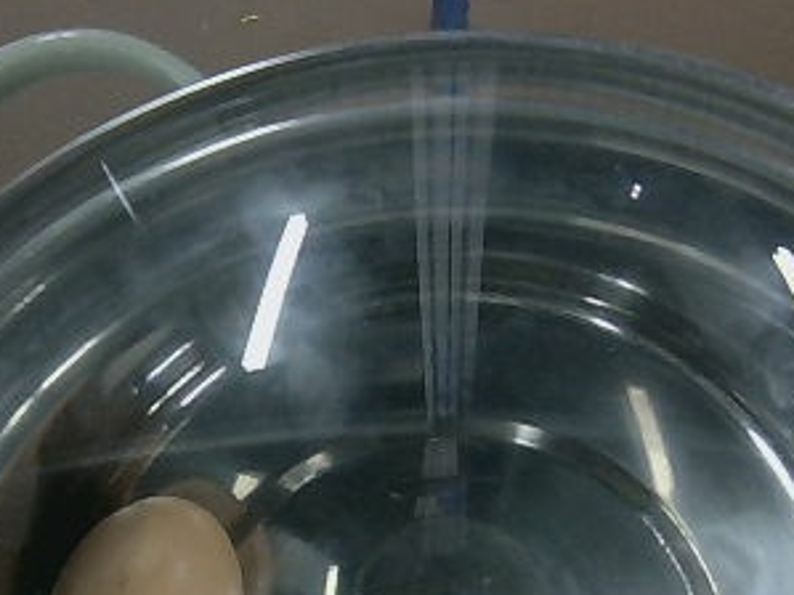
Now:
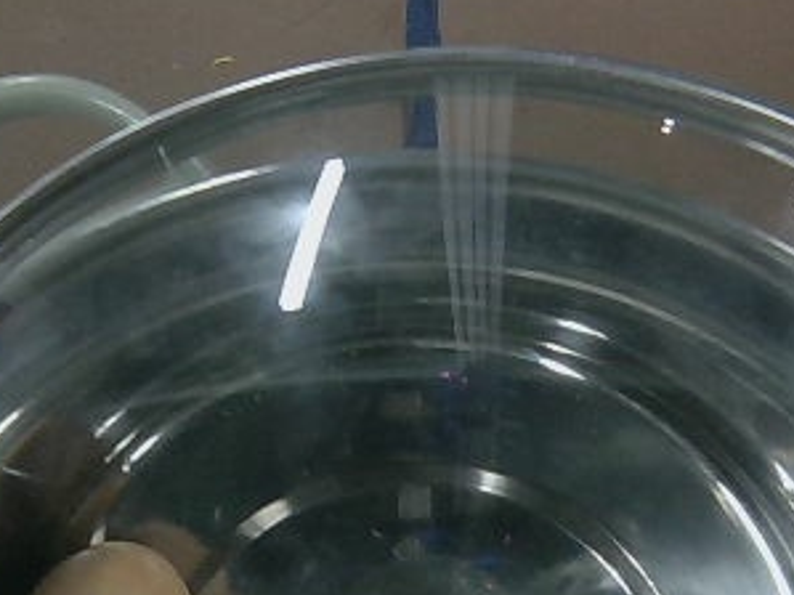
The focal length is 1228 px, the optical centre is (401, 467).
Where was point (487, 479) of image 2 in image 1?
[522, 431]
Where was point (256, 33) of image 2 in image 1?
out of view
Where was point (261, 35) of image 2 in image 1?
out of view
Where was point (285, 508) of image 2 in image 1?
[324, 461]
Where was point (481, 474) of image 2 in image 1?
[517, 426]
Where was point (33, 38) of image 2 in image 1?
out of view
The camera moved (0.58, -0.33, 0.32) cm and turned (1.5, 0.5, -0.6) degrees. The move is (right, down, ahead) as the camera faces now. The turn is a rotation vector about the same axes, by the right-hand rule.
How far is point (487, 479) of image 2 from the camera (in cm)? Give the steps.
Match in image 1: (522, 431)
Lens distortion: small
Corrected for the turn = (522, 431) rotated by (-1.5, -0.5, 0.6) degrees = (511, 464)
Shift in x = 511 - 487 = 24 px
Pixels from centre = 511 - 401 = 110 px
Depth = (focal length · move right - pixels from centre · move ahead) / shift = (1228 · 0.58 - 110 · 0.32) / 24 = (712.24 - 35.2) / 24 = 677.04 / 24 = 28.2 cm
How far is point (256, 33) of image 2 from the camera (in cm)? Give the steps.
Match in image 1: out of view, so can't triangulate
Estimated depth ≈ 32.8 cm
